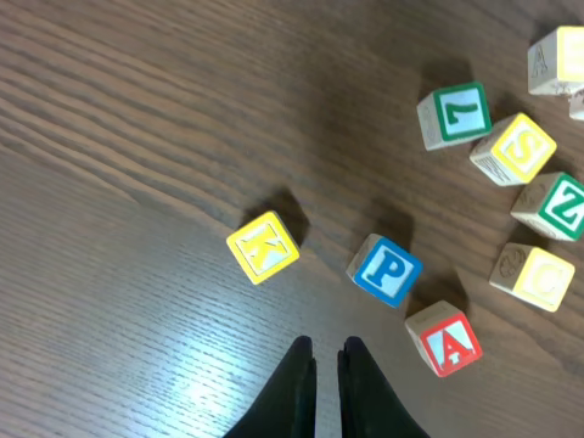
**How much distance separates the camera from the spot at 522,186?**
0.245 metres

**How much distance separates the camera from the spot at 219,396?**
0.251 metres

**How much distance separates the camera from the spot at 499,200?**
0.246 metres

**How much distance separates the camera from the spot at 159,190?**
0.248 metres

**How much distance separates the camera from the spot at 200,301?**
0.249 metres

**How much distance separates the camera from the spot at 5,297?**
0.250 metres

